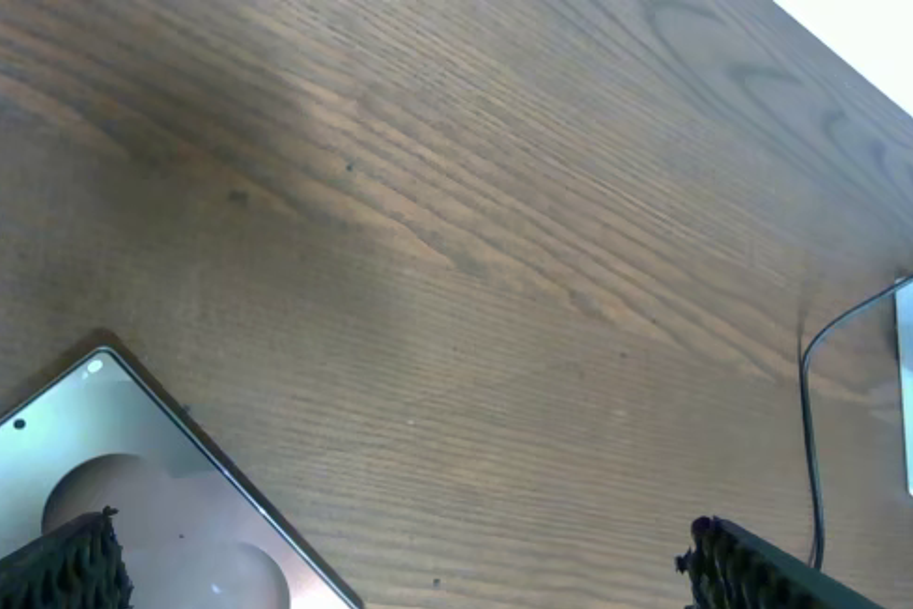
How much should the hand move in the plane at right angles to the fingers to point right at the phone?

Left by 0.071m; down by 0.134m.

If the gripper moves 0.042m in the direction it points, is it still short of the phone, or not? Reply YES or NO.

YES.

